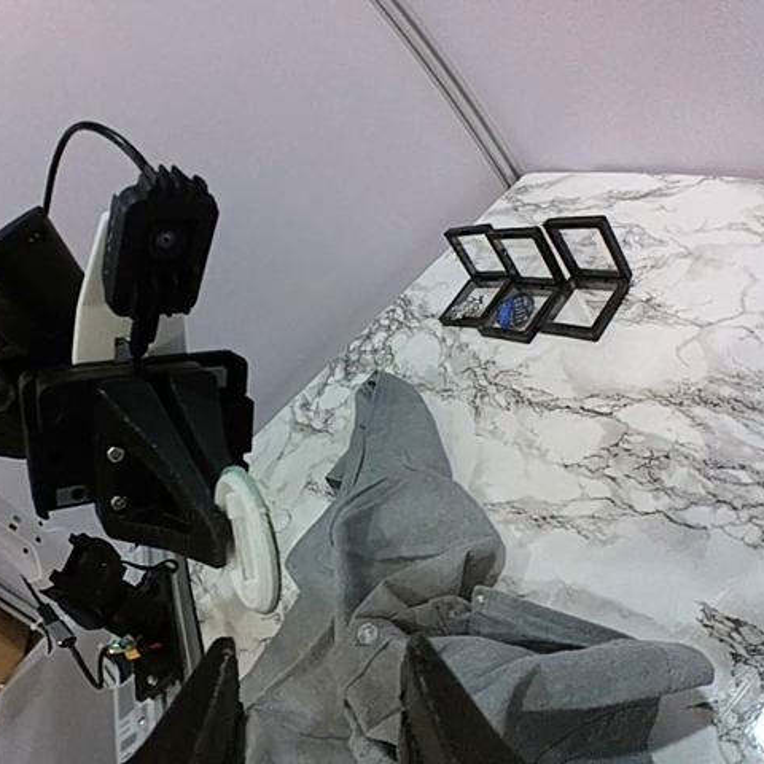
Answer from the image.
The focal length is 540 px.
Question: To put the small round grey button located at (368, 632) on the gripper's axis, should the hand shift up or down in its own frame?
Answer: down

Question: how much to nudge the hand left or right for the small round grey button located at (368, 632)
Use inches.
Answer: 1.1 in right

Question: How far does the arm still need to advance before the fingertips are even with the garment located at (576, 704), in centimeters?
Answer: 3.2 cm

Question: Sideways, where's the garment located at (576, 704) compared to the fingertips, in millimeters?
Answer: 97 mm right

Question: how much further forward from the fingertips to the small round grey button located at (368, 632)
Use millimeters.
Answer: 122 mm

